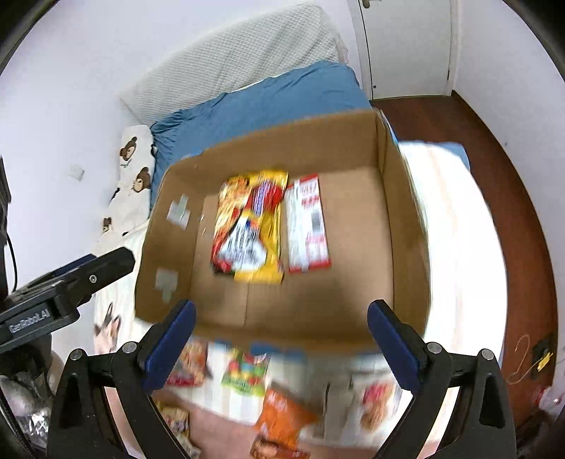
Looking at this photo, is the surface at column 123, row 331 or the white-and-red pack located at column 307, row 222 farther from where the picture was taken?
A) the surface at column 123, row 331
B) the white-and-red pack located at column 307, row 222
A
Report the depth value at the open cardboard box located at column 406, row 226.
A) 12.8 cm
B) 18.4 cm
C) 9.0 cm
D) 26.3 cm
B
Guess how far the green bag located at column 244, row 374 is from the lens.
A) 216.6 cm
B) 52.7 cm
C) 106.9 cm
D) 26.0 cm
D
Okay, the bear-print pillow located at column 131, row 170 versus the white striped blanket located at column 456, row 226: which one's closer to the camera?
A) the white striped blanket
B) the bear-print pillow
A
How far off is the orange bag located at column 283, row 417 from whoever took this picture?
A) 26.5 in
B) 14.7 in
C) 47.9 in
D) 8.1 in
D
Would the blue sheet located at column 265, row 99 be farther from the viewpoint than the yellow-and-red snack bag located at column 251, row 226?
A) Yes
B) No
A
